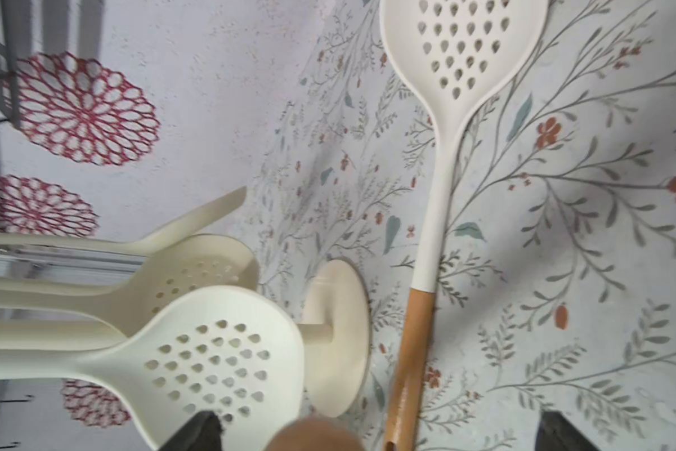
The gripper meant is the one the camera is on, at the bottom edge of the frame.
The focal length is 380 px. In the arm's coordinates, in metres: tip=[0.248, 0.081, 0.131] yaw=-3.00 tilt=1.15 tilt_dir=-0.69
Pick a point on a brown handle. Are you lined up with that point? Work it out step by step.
Brown handle: pixel (398, 446)
Where the gripper would land if lowered vertically: (632, 396)
Gap right in the image ≈ -0.147 m
Gap up in the image ≈ -0.046 m
Image right, in the arm's axes = (cos(yaw), sin(yaw)) = (cos(-3.00), sin(-3.00)) = (-0.990, -0.141)
Image up, in the arm's axes = (-sin(yaw), cos(yaw)) = (0.141, -0.990)
Move = gap right × image right + gap up × image up = -0.147 × (-0.990, -0.141) + (-0.046) × (0.141, -0.990) = (0.139, 0.066) m
New position = tip + move = (0.248, 0.081) + (0.139, 0.066) = (0.387, 0.147) m
Length of the move = √(0.139² + 0.066²) = 0.154 m
Lined up (within 0.02 m)? 0.154 ≥ 0.02, so no
